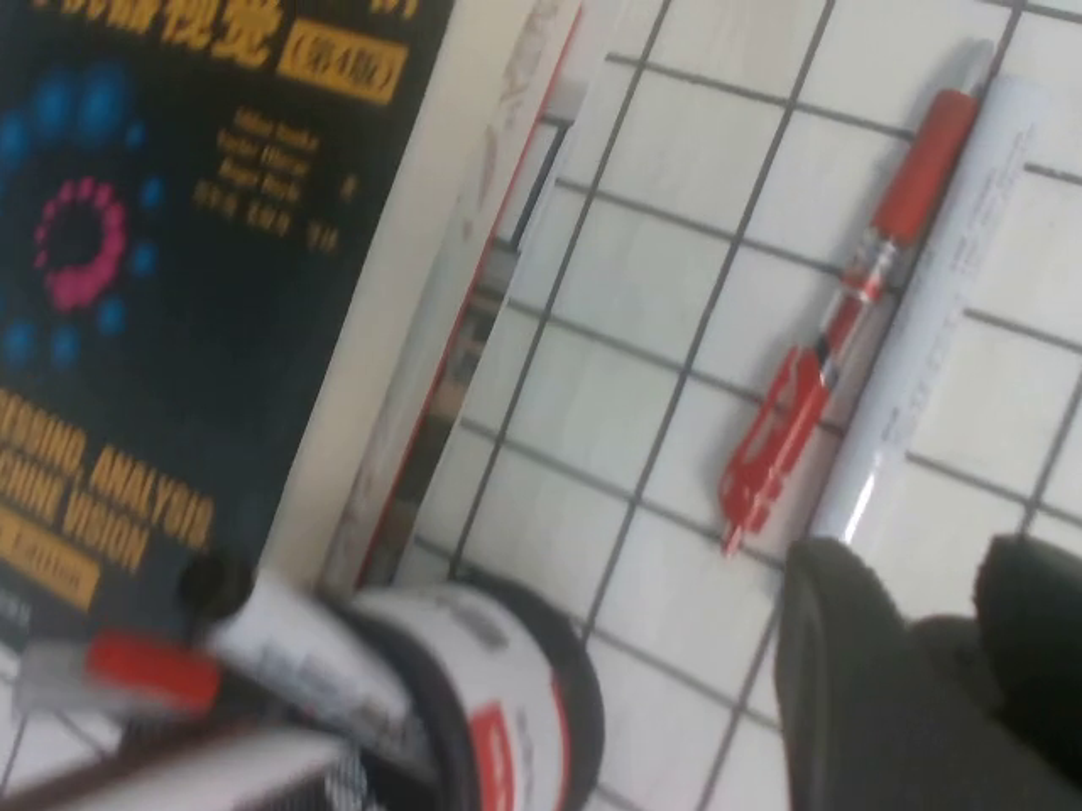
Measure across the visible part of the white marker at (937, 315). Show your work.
Actual size: about 1.5 cm
Opposite edges: (904, 302), (957, 323)
Apparent size = sqrt((957 - 904)^2 + (323 - 302)^2) = 57 px
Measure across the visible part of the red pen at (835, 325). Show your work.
Actual size: about 15.1 cm
Opposite edges: (722, 537), (989, 42)
Apparent size = sqrt((989 - 722)^2 + (537 - 42)^2) = 562 px
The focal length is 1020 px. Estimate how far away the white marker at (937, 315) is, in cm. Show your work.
Distance from the camera = focal length * actual size / apparent size = 1020 * 1.5 / 57 = 26.8 cm
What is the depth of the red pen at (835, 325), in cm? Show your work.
Distance from the camera = focal length * actual size / apparent size = 1020 * 15.1 / 562 = 27.4 cm
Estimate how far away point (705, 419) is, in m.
0.29
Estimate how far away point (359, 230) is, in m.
0.28
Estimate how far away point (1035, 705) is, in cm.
10.5
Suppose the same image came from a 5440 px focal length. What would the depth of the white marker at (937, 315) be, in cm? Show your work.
Distance from the camera = focal length * actual size / apparent size = 5440 * 1.5 / 57 = 143.2 cm
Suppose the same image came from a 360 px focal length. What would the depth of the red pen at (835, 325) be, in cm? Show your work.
Distance from the camera = focal length * actual size / apparent size = 360 * 15.1 / 562 = 9.7 cm
